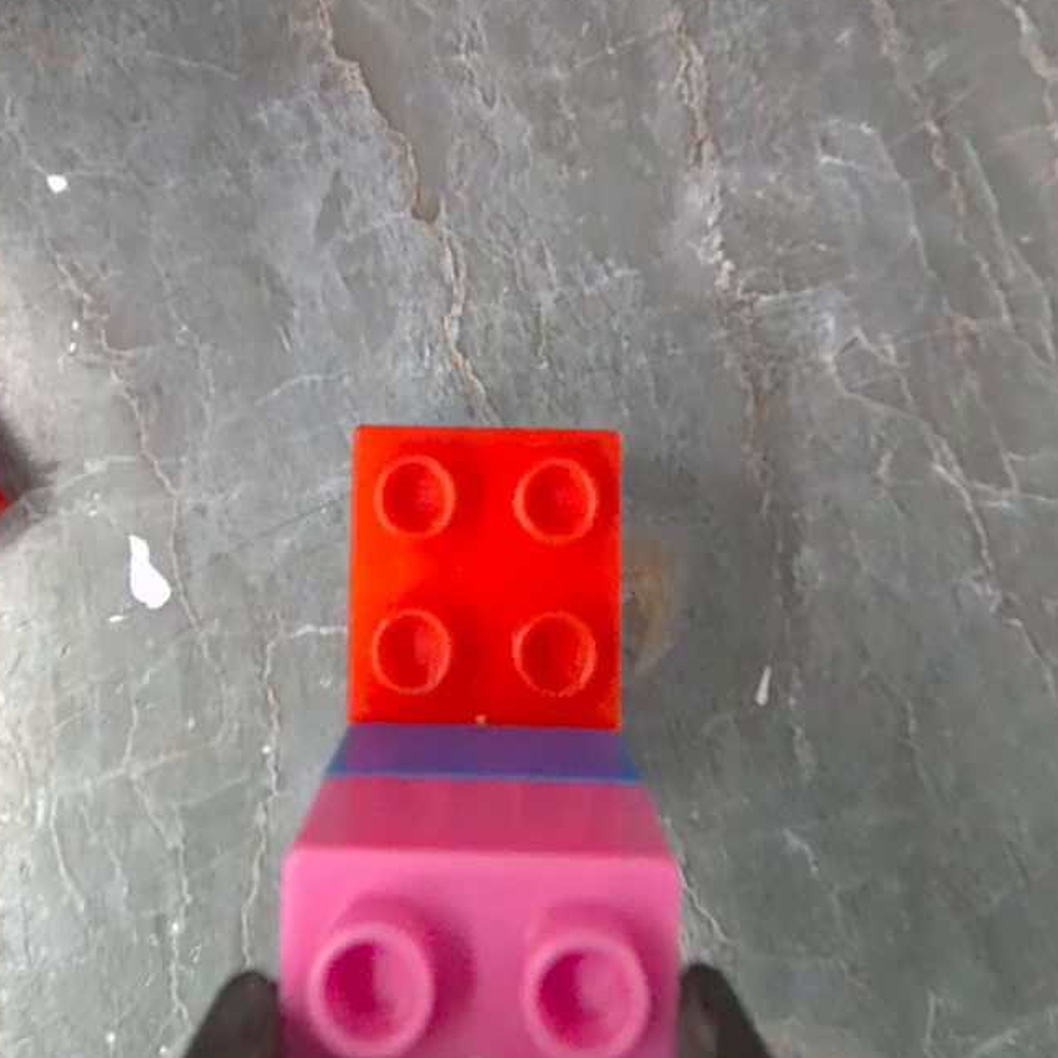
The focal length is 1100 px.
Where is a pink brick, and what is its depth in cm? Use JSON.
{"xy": [476, 898], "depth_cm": 8.7}
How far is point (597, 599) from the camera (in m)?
0.129
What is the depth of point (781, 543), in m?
0.185
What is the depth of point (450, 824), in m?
0.094
